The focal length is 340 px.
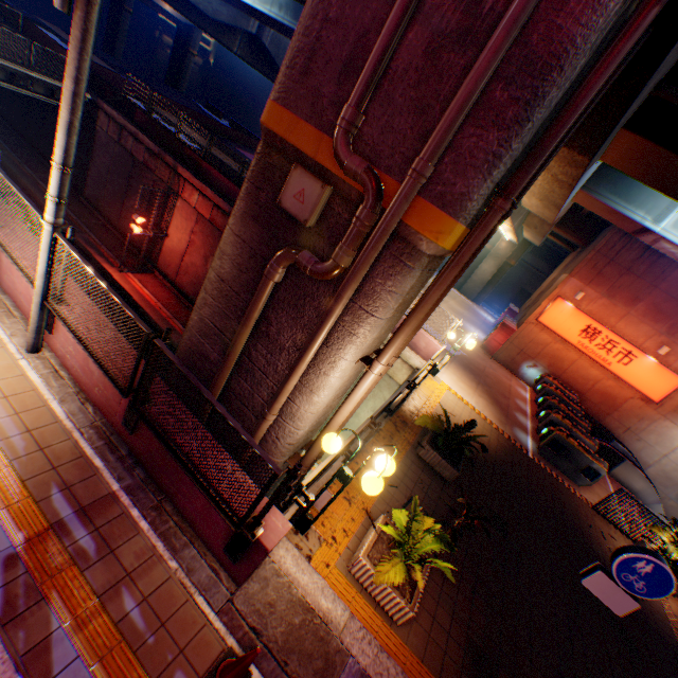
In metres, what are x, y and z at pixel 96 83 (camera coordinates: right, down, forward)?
(-14.44, -15.26, 20.22)

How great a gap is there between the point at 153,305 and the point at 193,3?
16719mm

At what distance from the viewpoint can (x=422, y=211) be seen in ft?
12.9

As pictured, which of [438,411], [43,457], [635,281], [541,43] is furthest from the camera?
[635,281]

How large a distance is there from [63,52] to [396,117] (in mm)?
29326

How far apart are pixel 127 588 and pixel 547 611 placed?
7.56 m

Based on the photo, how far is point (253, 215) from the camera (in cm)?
513

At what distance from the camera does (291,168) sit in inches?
184

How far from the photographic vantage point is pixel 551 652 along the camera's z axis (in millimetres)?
6020

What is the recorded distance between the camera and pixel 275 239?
502 centimetres

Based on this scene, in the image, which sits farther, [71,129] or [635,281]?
[635,281]

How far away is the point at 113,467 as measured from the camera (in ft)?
15.9

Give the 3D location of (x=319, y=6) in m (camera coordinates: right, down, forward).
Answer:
(-0.24, -3.99, 4.07)

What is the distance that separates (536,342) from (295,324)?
18.0 metres

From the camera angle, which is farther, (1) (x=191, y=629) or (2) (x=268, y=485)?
(1) (x=191, y=629)

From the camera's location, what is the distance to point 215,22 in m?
21.2

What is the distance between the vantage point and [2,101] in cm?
2533

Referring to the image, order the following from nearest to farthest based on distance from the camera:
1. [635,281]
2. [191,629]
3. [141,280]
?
[191,629] → [635,281] → [141,280]

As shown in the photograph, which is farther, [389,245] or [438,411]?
[438,411]

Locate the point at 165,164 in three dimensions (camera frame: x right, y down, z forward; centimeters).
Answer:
(-942, -948, 1844)

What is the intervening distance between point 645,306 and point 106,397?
21.6m

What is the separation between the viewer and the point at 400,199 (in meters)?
3.74

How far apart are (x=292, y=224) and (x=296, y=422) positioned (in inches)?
121
